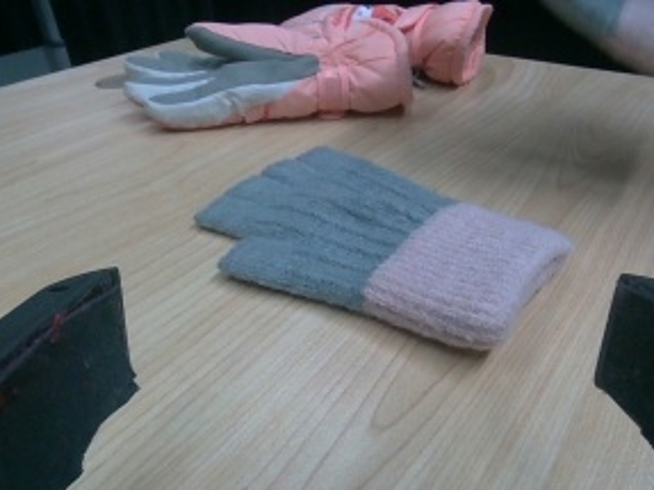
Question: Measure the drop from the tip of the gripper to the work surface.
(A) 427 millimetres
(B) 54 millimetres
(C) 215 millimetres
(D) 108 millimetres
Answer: (B) 54 millimetres

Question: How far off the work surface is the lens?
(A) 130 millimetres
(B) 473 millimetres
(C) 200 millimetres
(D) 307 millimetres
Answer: (A) 130 millimetres

